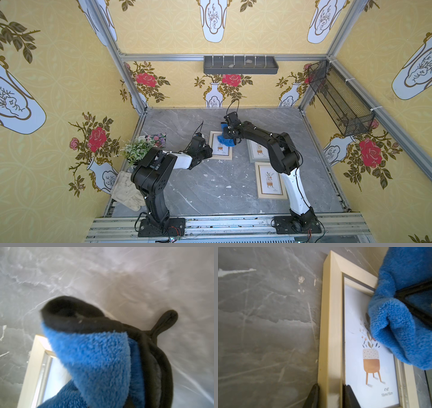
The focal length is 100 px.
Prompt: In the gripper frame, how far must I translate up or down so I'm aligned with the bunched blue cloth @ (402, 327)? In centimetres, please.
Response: That's 4.6 cm up, gripper frame.

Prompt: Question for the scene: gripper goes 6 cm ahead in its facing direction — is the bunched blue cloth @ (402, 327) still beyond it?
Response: no

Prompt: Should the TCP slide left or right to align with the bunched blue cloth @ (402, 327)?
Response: Right, that's it.

